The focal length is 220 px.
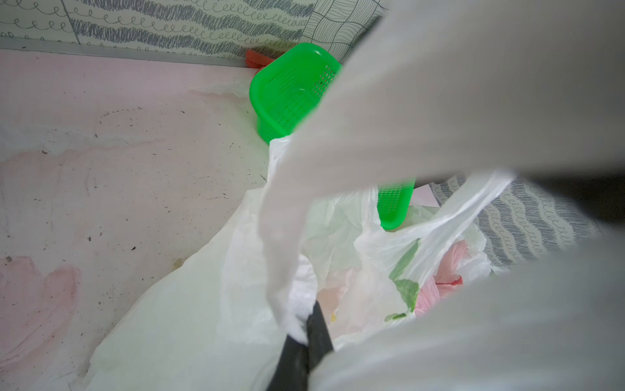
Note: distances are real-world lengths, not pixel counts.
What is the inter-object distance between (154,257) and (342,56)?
660 mm

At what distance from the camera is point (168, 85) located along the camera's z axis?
40.2cm

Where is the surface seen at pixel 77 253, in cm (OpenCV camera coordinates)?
(-28.7, 7.5, 27.4)

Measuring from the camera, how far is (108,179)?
1.029 ft

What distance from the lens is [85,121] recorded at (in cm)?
32.4

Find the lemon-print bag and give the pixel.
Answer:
[189,304]

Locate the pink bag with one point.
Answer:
(446, 267)

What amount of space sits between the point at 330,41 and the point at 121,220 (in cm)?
58.8

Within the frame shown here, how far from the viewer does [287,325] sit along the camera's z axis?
0.257 feet

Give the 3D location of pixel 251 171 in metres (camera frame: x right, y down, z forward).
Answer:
(-0.108, -0.033, 0.423)

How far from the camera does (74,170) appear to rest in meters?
0.299

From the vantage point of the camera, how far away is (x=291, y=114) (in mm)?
515

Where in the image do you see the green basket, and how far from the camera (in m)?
(291, 94), 0.531 m

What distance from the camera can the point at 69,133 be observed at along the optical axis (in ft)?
1.017

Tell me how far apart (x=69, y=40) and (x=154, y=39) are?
12.1cm

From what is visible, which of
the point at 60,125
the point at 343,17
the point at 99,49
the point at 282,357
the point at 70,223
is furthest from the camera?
the point at 343,17

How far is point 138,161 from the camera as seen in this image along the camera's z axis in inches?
13.34

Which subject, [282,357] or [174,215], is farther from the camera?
[174,215]

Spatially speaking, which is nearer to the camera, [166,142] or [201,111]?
[166,142]

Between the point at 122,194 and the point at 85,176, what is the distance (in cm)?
4.9
